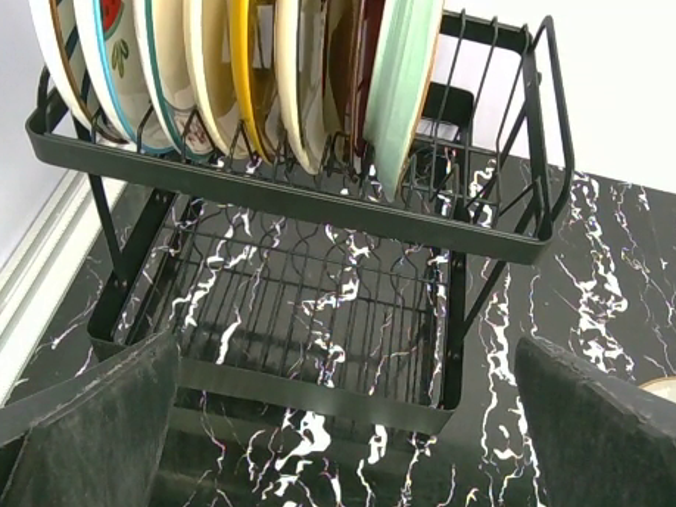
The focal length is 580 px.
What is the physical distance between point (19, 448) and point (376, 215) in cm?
21.8

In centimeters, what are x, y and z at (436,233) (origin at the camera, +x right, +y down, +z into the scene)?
(4.9, -1.0, 28.6)

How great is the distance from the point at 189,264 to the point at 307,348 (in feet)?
0.46

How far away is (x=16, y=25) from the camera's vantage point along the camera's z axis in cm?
50.1

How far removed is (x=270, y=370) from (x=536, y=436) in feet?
1.23

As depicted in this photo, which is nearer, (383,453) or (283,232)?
(383,453)

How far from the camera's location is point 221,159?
1.087ft

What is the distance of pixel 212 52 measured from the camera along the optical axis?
274 mm

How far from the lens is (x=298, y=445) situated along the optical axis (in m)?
0.45

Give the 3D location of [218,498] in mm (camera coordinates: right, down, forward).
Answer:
(-88, 181, 417)

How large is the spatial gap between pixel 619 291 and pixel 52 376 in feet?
1.82

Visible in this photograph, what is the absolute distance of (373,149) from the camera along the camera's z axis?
290 mm

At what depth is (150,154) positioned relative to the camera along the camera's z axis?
30.9 cm

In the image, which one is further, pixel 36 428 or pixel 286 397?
pixel 286 397

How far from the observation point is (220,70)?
28.4cm

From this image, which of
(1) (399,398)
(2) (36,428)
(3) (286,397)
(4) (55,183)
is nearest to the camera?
(2) (36,428)

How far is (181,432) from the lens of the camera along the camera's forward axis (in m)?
0.44

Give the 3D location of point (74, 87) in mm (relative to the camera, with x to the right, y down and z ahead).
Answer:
(-116, -73, 259)

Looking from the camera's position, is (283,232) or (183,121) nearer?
(183,121)

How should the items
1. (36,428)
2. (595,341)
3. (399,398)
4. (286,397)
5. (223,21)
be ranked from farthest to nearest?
(595,341) → (399,398) → (286,397) → (223,21) → (36,428)

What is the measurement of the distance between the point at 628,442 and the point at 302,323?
1.458 feet

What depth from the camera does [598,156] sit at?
706mm

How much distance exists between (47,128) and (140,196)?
31.2 centimetres
